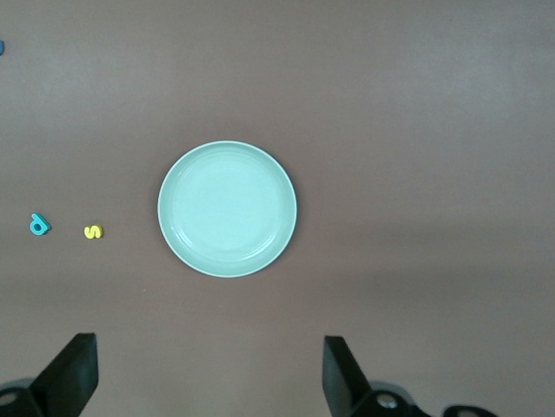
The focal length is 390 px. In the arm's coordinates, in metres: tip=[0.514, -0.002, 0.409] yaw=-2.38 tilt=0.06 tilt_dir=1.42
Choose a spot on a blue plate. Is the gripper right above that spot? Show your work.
Blue plate: pixel (227, 205)
Spot straight below the gripper: (242, 202)
Gap right in the picture ≈ -0.023 m
Gap up in the picture ≈ -0.004 m
Picture right, in the arm's axes = (cos(yaw), sin(yaw)) = (cos(-2.38), sin(-2.38)) = (-0.724, -0.690)
Picture up, in the arm's axes = (-sin(yaw), cos(yaw)) = (0.690, -0.724)
Move = gap right × picture right + gap up × picture up = -0.023 × (-0.724, -0.690) + (-0.004) × (0.690, -0.724) = (0.014, 0.019) m
New position = tip + move = (0.514, -0.002) + (0.014, 0.019) = (0.528, 0.017) m
Distance to move = √(0.014² + 0.019²) = 0.024 m
Lined up (within 0.02 m)? 0.024 ≥ 0.02, so no
